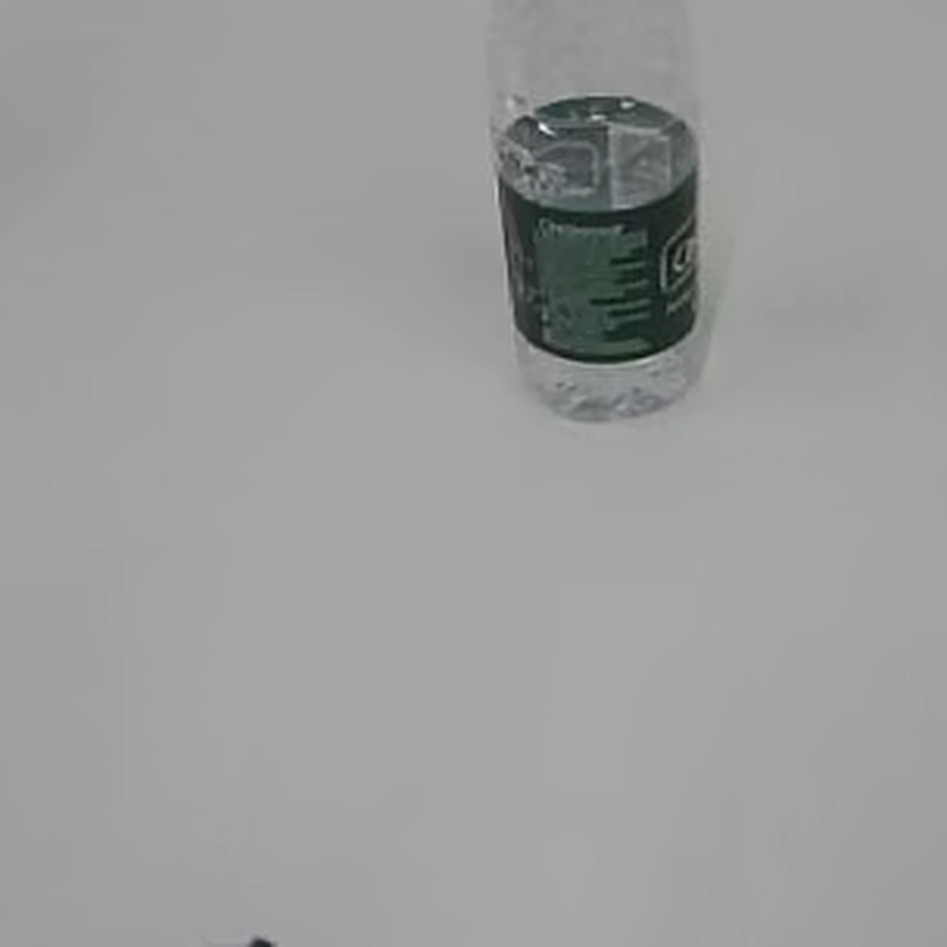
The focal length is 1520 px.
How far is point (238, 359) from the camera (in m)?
0.504
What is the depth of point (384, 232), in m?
0.548
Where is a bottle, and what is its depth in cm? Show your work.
Pixel: (593, 63)
Edge pixels: (502, 206), (695, 198)
Apparent size = sqrt((695 - 502)^2 + (206 - 198)^2) = 193 px
Physical size: about 5.5 cm
Depth = focal length * physical size / apparent size = 1520 * 5.5 / 193 = 43.3 cm
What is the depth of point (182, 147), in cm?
57.6
